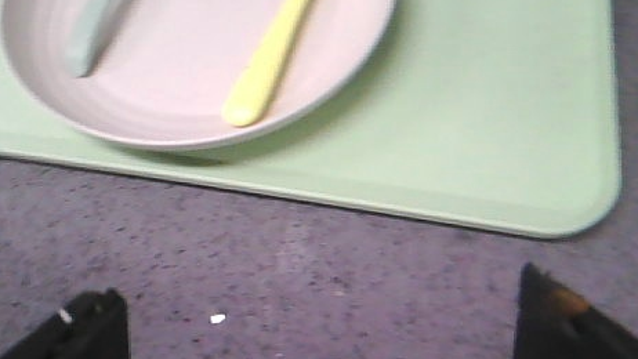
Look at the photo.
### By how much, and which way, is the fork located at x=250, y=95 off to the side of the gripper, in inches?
Left: 1.3 in.

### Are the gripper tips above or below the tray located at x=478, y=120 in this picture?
Below.

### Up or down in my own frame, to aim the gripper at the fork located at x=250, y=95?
Down.

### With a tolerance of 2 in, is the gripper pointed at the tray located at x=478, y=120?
Nope.

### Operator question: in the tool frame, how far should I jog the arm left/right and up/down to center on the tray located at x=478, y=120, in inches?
Right: 3.3 in and down: 1.4 in.

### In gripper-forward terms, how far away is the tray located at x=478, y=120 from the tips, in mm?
227 mm.

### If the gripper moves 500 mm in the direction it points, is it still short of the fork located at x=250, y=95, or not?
Nope.

